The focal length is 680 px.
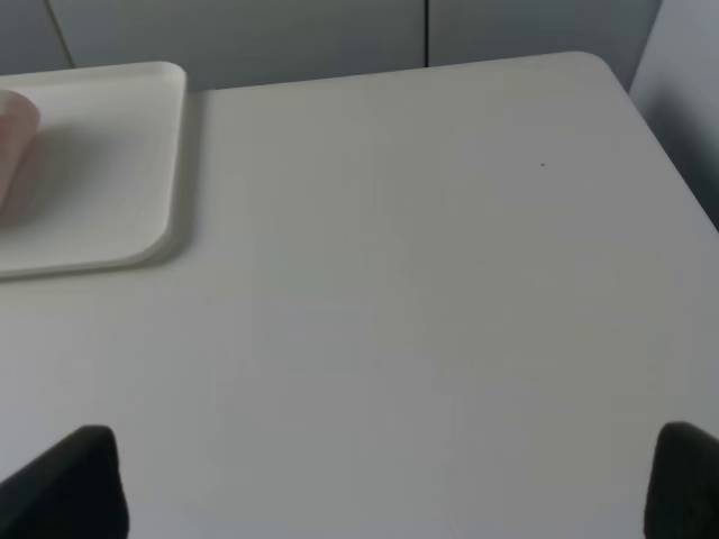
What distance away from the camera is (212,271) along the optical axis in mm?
497

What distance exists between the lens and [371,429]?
16.10 inches

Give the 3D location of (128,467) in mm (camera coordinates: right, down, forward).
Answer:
(-134, 112, 397)

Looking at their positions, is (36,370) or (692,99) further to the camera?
(692,99)

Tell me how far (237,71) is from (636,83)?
434mm

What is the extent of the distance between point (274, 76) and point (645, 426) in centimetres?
50.8

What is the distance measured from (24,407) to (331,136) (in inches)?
12.44

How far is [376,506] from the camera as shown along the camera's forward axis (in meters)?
0.38

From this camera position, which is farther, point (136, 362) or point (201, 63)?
point (201, 63)

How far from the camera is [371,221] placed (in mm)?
520

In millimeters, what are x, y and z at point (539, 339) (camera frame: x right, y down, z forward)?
(116, 44, 447)

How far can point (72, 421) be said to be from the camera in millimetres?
419

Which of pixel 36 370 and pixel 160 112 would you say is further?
pixel 160 112

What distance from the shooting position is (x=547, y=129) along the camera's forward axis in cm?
58.0

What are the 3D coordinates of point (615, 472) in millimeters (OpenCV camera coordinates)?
(143, 112, 388)

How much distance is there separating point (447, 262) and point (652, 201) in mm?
168

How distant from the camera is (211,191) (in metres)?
0.55

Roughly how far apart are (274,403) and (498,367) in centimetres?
14.2

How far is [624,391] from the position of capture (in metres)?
0.42

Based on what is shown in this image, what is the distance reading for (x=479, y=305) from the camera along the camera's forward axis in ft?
1.53

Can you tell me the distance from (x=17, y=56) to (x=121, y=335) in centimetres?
42.9
